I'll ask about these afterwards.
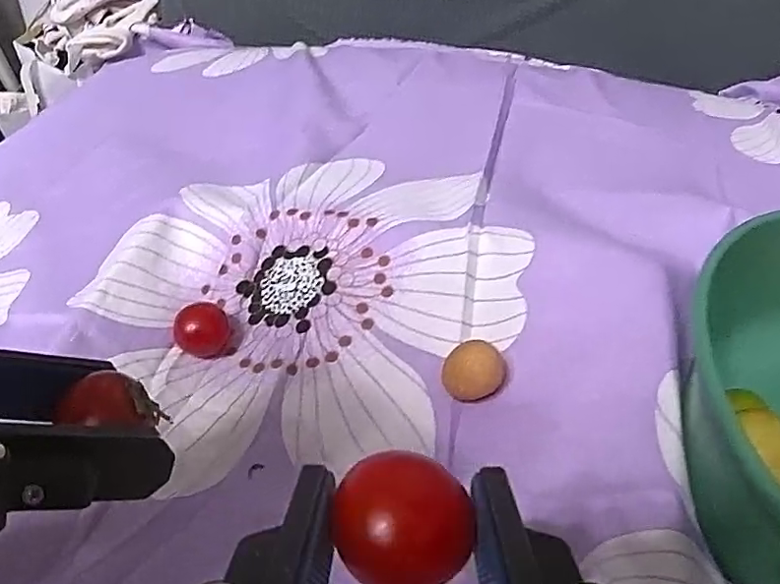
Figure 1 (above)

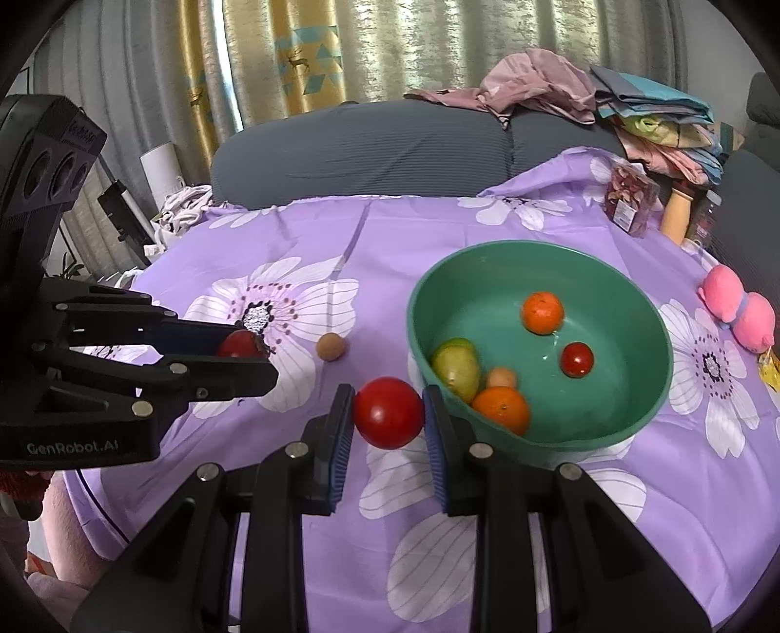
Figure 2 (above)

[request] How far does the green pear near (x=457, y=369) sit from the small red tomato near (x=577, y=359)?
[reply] Roughly 111 mm in a straight line.
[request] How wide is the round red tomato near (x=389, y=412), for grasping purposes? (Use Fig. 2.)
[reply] 27 mm, roughly.
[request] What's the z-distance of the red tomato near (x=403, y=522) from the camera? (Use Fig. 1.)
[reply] 104 mm from the camera.
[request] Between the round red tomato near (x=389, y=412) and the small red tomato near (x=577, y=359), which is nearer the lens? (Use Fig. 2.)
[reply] The round red tomato, I think.
